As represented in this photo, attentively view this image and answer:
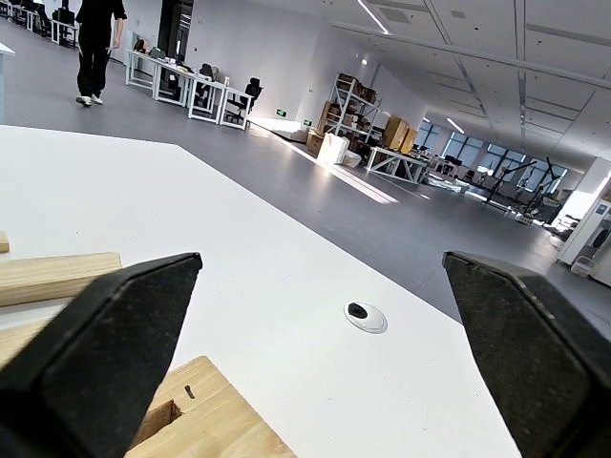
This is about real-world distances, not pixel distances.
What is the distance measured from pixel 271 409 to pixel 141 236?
0.891 feet

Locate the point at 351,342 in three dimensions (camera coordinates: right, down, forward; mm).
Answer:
(37, 108, 316)

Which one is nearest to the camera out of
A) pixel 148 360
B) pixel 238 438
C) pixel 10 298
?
pixel 148 360

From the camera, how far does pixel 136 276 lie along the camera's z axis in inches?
2.59

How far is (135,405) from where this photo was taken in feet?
0.23

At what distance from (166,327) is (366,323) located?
29.9 cm

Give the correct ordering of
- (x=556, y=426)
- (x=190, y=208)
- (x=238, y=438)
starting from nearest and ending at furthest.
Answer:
(x=556, y=426) < (x=238, y=438) < (x=190, y=208)

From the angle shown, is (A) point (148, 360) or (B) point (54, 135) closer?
(A) point (148, 360)

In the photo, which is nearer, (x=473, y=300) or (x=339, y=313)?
(x=473, y=300)

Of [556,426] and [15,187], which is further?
[15,187]

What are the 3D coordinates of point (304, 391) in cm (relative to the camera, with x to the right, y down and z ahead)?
(-1.2, 12.4, 24.3)

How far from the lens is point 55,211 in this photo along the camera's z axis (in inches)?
13.86

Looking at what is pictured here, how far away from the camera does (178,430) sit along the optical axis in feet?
0.51

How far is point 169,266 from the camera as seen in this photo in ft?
0.27

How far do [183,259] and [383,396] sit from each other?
244 mm

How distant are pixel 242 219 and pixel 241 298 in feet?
0.69

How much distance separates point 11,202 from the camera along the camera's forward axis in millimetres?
338

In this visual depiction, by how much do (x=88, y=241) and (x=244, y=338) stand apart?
214 millimetres

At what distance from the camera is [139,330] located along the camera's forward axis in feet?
0.23

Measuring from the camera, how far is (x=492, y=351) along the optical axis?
7.1 centimetres

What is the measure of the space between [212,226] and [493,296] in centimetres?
42.7

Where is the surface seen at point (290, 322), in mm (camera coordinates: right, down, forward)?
(-29, 86, 311)

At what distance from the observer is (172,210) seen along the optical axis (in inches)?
17.55
